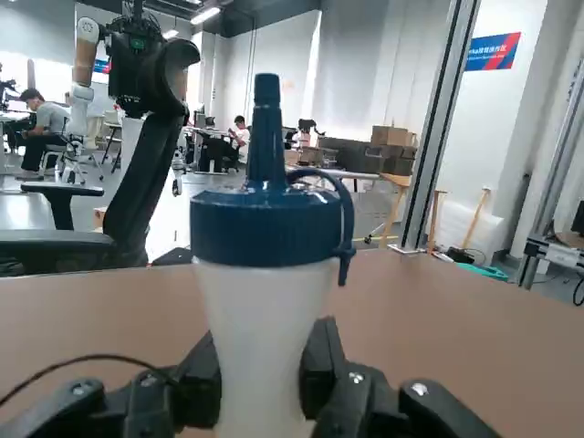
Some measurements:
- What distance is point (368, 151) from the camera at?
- 266 centimeters
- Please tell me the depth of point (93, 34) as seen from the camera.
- 157 centimeters
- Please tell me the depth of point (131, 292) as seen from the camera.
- 41 centimeters
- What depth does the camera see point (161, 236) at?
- 256 centimeters
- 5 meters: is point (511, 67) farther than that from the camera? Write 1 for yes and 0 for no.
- 0
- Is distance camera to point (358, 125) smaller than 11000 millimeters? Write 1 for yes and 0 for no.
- 1
